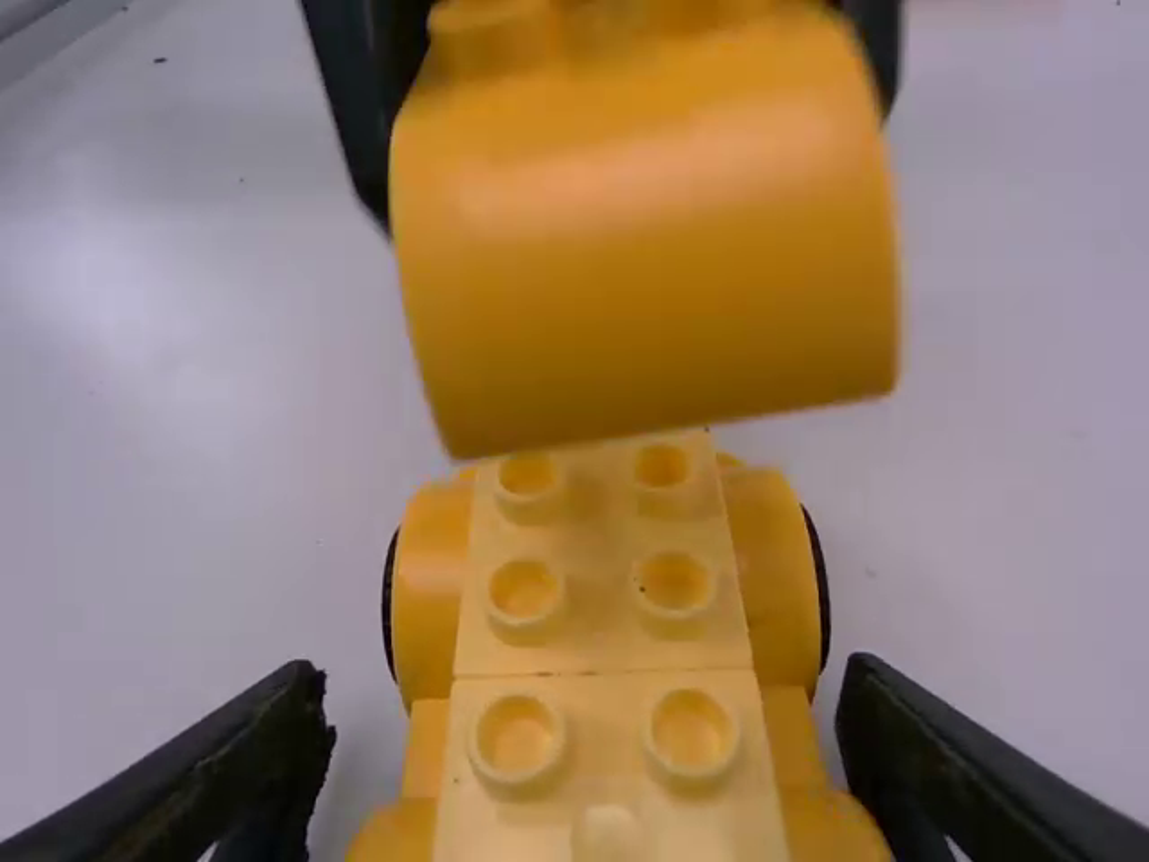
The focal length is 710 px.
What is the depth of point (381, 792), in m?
0.104
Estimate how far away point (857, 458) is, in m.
0.142
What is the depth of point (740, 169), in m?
0.043
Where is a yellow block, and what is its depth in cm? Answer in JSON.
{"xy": [643, 214], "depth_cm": 4.4}
